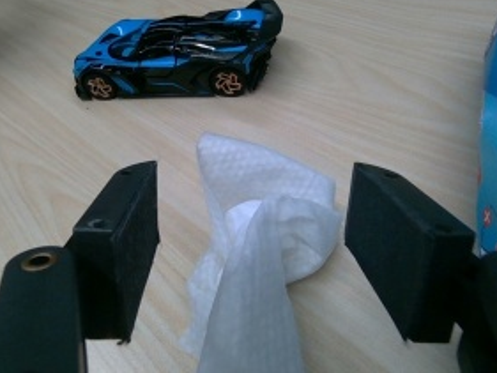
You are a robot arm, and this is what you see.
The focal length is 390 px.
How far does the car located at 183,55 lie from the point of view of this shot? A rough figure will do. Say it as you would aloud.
Twenty-four centimetres.
